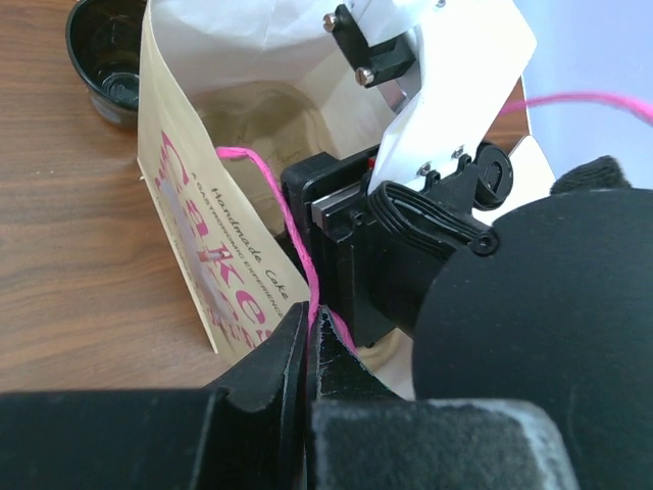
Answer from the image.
Depth check: which is nearer the camera, the glossy black vessel at [107, 51] or the point at [571, 64]?
Answer: The glossy black vessel at [107, 51]
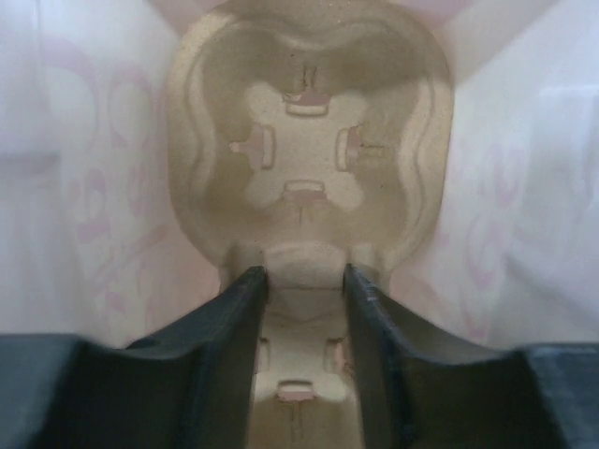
Depth check: which is nearer the camera, the point at [386, 376] or the pulp cup carrier at [304, 122]?
Answer: The point at [386, 376]
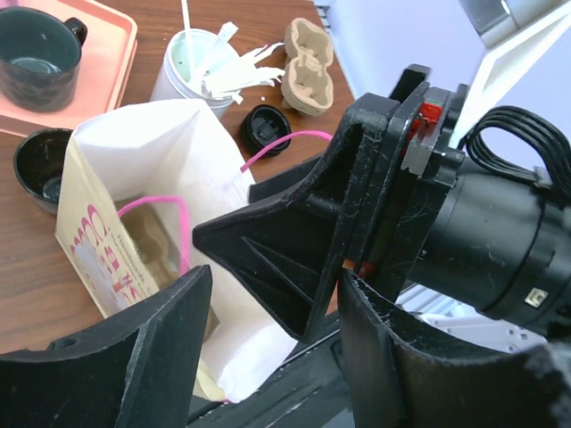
Depth check: which is nearer the camera, the bag at [161, 134] or the point at [501, 138]?
Answer: The bag at [161, 134]
